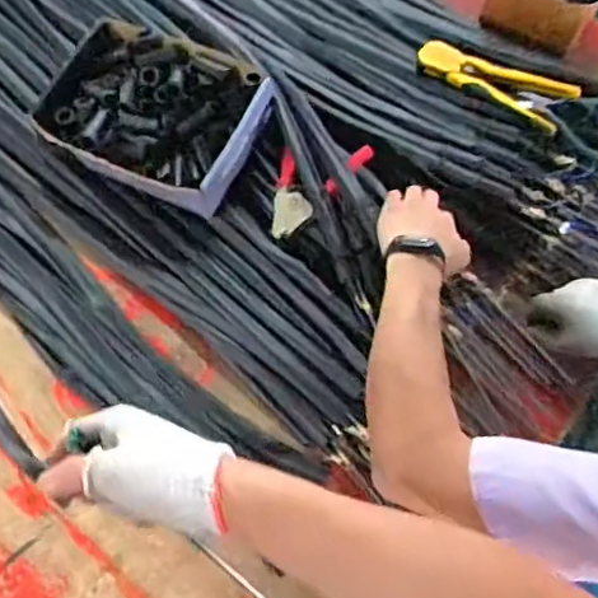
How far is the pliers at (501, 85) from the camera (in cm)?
97.1
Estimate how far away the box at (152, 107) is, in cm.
97.0
